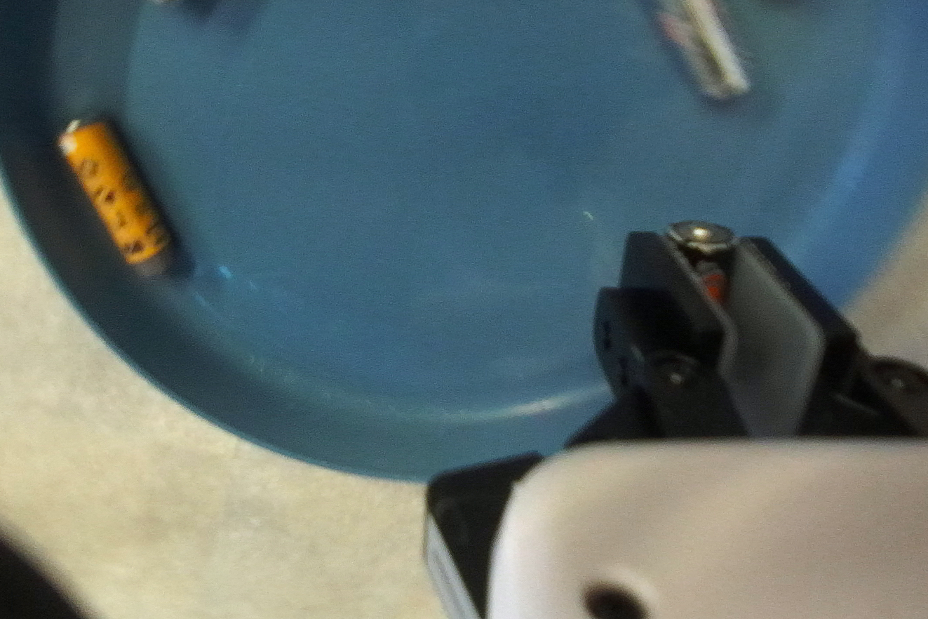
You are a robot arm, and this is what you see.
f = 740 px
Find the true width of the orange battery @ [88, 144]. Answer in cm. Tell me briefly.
Just about 1.5 centimetres.
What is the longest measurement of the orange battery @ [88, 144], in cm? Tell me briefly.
Around 4.9 centimetres, longest side.
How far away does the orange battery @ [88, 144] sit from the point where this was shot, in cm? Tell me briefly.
Looks like 20.6 centimetres.
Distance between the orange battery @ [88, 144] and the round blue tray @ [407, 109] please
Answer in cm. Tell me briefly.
~9.0 centimetres
